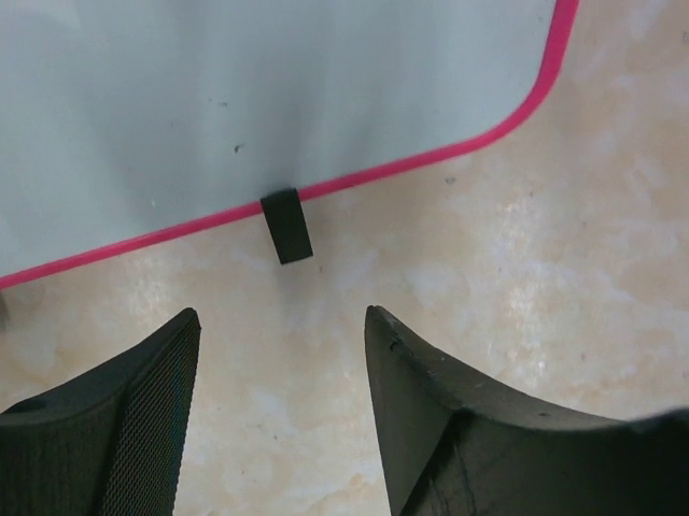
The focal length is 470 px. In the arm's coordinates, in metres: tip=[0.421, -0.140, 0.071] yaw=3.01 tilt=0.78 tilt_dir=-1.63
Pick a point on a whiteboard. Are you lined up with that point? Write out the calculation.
Whiteboard: pixel (44, 128)
Going straight down, the gripper lands at: (291, 292)
Error right in the picture ≈ -0.064 m
Error up in the picture ≈ 0.057 m
Picture right, in the arm's axes = (cos(yaw), sin(yaw)) = (cos(3.01), sin(3.01)) = (-0.991, 0.131)
Picture up, in the arm's axes = (-sin(yaw), cos(yaw)) = (-0.131, -0.991)
Move = error right · picture right + error up · picture up = -0.064 · (-0.991, 0.131) + 0.057 · (-0.131, -0.991) = (0.056, -0.065) m
Goal = tip + move = (0.421, -0.140) + (0.056, -0.065) = (0.477, -0.205) m
Length of the move = √(0.056² + (-0.065)²) = 0.086 m
Lined up (within 0.02 m)? 0.086 ≥ 0.02, so no
